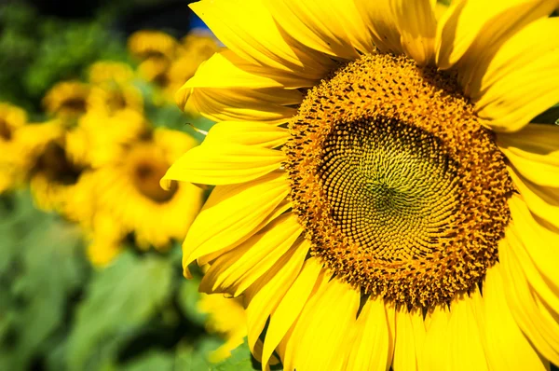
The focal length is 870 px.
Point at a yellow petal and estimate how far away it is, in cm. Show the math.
Position in the image: (241, 103)
Edges: (176, 100), (299, 103)
Apparent size = √((299 − 176)² + (103 − 100)²) = 123 px
Physical size ≈ 6.5 cm
Depth = focal length × physical size / apparent size = 870 × 6.5 / 123 = 46.0 cm
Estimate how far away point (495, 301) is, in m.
0.42
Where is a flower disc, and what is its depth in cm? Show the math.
Position in the image: (397, 181)
Edges: (341, 69), (455, 295)
Apparent size = √((455 − 341)² + (295 − 69)²) = 253 px
Physical size ≈ 13.0 cm
Depth = focal length × physical size / apparent size = 870 × 13.0 / 253 = 44.7 cm
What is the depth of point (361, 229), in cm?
47.5
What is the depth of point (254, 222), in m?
0.46
